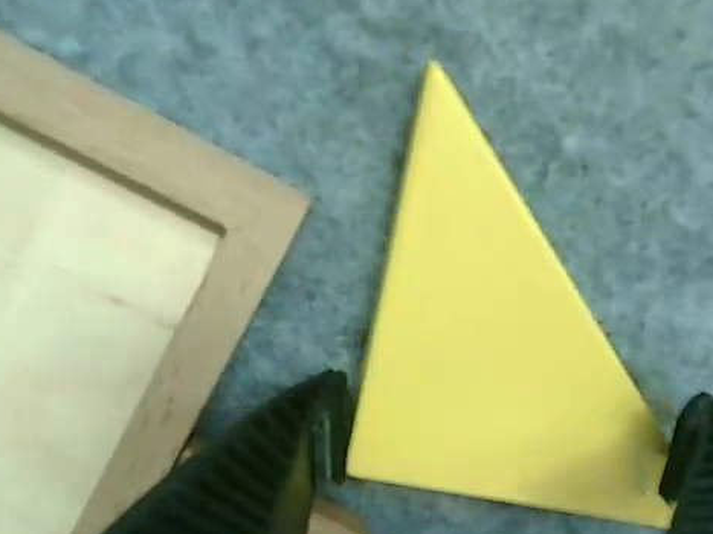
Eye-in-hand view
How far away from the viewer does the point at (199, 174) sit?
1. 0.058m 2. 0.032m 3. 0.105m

3

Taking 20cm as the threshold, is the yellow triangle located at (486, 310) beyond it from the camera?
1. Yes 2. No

2

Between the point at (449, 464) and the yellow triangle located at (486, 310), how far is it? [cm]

2.6cm.

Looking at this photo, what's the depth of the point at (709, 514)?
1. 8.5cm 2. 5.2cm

1

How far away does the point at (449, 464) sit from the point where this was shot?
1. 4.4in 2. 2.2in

1

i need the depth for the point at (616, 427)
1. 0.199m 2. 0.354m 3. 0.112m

3

